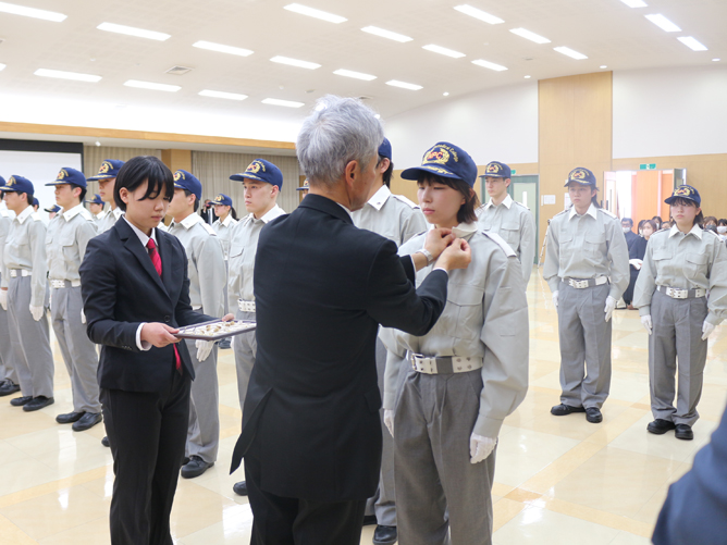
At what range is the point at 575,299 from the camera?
4730 millimetres

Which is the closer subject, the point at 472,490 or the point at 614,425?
the point at 472,490

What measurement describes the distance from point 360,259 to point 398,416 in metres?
0.92

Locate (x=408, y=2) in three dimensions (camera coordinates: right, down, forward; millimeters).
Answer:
(820, -4898, 10375)

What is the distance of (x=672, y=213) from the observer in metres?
4.37

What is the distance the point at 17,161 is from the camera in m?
16.3

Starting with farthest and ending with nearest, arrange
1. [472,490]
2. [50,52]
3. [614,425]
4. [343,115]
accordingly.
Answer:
[50,52]
[614,425]
[472,490]
[343,115]

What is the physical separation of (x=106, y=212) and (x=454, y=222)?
5.33 metres

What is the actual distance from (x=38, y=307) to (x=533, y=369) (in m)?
4.75

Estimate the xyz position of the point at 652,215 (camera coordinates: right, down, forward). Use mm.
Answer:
(7377, -1445, 14594)

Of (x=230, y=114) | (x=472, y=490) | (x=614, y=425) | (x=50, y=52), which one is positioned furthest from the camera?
(x=230, y=114)

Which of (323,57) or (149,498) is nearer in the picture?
(149,498)

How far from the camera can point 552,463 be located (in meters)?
3.70

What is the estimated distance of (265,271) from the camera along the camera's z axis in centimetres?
156

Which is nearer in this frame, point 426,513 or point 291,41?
point 426,513

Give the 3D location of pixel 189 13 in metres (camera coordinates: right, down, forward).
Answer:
(-3.07, -4.58, 10.10)

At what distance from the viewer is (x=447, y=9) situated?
1075 centimetres

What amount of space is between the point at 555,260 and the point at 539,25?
8.73m

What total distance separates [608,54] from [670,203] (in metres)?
11.3

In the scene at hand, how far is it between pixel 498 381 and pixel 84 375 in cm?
392

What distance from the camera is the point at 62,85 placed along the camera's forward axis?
14227 mm

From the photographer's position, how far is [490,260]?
78.7 inches

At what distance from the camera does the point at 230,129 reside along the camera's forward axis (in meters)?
19.9
